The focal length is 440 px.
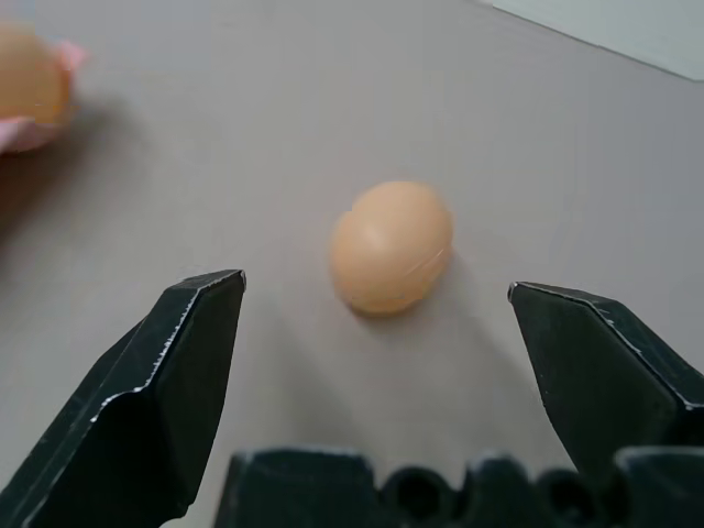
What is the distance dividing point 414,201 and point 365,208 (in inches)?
0.65

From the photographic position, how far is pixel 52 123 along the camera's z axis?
15.4 centimetres

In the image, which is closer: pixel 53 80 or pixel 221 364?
pixel 221 364

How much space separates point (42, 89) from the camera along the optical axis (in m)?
0.150

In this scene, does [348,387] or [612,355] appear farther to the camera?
[348,387]

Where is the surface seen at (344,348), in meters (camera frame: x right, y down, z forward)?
(0.000, 0.028, 0.143)

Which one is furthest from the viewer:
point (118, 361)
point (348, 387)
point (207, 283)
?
point (348, 387)

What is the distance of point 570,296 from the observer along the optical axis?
8.0 cm

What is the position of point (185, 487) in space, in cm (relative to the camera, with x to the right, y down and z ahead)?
(-2.4, 3.4, 6.5)

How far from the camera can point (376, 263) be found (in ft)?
0.448

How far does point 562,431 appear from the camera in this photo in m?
0.081

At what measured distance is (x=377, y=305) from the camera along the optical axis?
14.4cm

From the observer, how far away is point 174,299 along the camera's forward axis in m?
0.072

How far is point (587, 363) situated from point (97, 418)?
0.075 metres

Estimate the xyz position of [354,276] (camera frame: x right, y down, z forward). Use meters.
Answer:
(0.003, 0.004, 0.139)

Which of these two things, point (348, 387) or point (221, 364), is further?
point (348, 387)

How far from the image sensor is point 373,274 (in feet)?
0.450

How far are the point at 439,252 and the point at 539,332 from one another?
58mm

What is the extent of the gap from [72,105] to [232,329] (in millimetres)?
126

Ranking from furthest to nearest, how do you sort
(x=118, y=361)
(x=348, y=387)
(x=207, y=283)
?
(x=348, y=387) → (x=207, y=283) → (x=118, y=361)

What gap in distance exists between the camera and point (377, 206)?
0.453 ft
